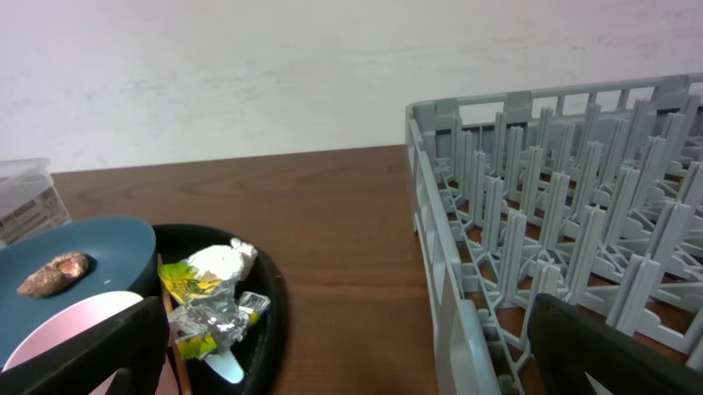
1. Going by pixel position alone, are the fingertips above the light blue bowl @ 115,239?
No.
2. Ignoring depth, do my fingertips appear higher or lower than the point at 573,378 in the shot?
Higher.
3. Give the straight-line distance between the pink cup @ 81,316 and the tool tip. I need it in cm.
21.9cm.
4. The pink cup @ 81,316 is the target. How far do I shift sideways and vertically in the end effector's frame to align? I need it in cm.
17.1cm to the left / 9.3cm down.
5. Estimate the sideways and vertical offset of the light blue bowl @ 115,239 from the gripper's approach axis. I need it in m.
0.267m to the left / 0.142m down.
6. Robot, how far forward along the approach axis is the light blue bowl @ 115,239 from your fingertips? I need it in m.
0.272m.
